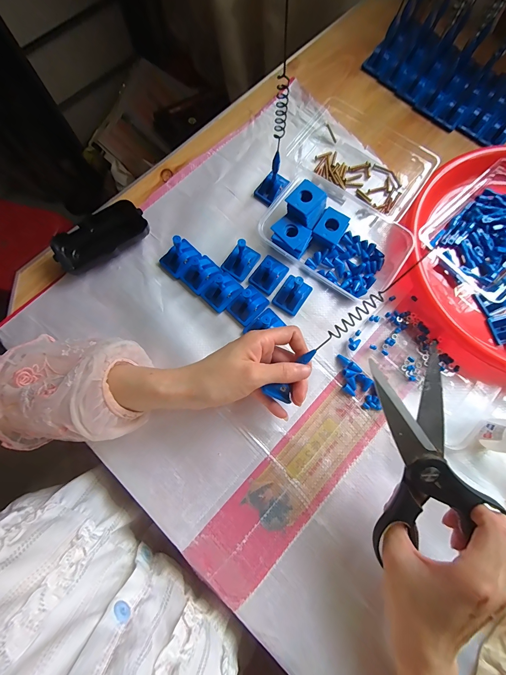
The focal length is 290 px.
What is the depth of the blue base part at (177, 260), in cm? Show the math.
Opposite edges: (189, 243), (164, 270)
Physical span ~ 4.5 cm
Apparent span = sqrt((189 - 164)**2 + (270 - 243)**2) = 37 px
Distance from the camera = focal length * physical span / apparent span = 290 * 4.5 / 37 = 35.3 cm
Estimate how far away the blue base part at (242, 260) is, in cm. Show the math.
Opposite edges: (245, 240), (223, 270)
Physical span ~ 4.5 cm
Apparent span = sqrt((245 - 223)**2 + (270 - 240)**2) = 37 px
Distance from the camera = focal length * physical span / apparent span = 290 * 4.5 / 37 = 35.3 cm
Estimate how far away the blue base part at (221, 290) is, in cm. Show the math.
Opposite edges: (233, 278), (208, 304)
Physical span ~ 4.5 cm
Apparent span = sqrt((233 - 208)**2 + (304 - 278)**2) = 36 px
Distance from the camera = focal length * physical span / apparent span = 290 * 4.5 / 36 = 36.2 cm
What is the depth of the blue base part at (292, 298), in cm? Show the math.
Opposite edges: (302, 278), (281, 310)
Physical span ~ 4.5 cm
Apparent span = sqrt((302 - 281)**2 + (310 - 278)**2) = 38 px
Distance from the camera = focal length * physical span / apparent span = 290 * 4.5 / 38 = 34.3 cm
